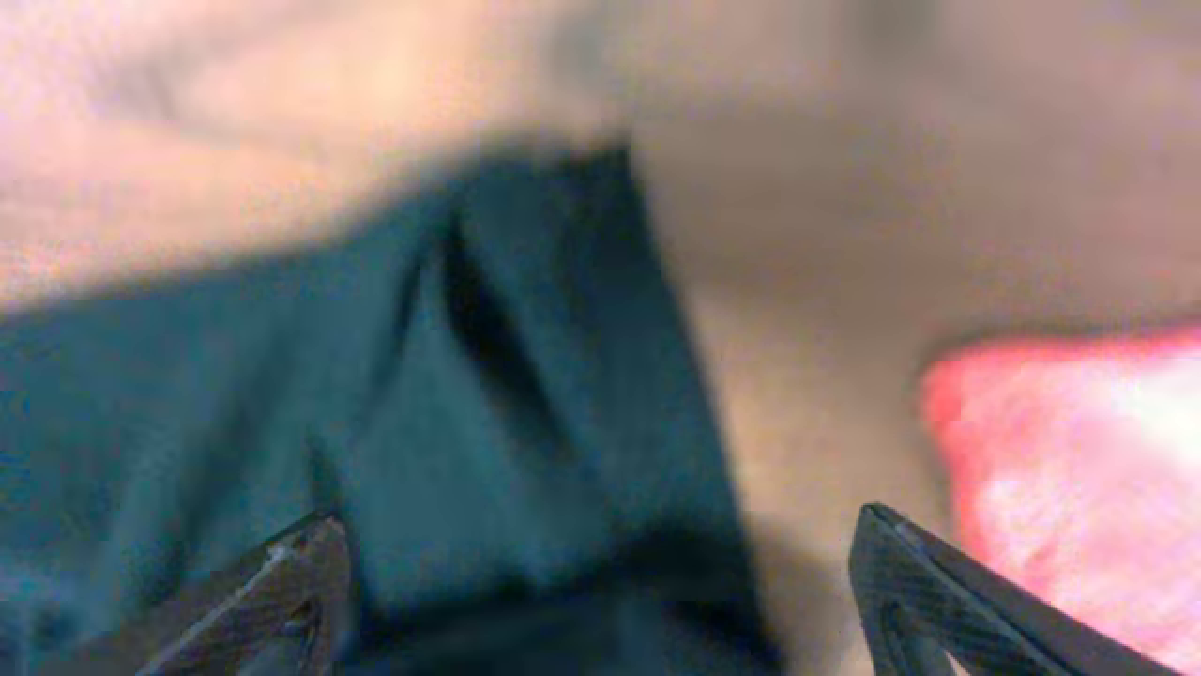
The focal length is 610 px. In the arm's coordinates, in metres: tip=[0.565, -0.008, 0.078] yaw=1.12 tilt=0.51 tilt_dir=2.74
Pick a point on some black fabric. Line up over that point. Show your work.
Black fabric: pixel (426, 378)
Going straight down, the gripper lands at: (603, 479)
Gap right in the picture ~ -0.052 m
Gap up in the picture ~ 0.029 m
Picture right, in the arm's axes = (cos(yaw), sin(yaw)) = (cos(1.12), sin(1.12)) = (0.436, 0.900)
Picture up, in the arm's axes = (-sin(yaw), cos(yaw)) = (-0.900, 0.436)
Move = gap right * picture right + gap up * picture up = -0.052 * (0.436, 0.900) + 0.029 * (-0.900, 0.436) = (-0.049, -0.034) m
Goal = tip + move = (0.565, -0.008) + (-0.049, -0.034) = (0.516, -0.042) m
Distance to move = sqrt((-0.049)**2 + (-0.034)**2) = 0.060 m
Lined up before the move (within 0.02 m)? 0.060 >= 0.02, so no
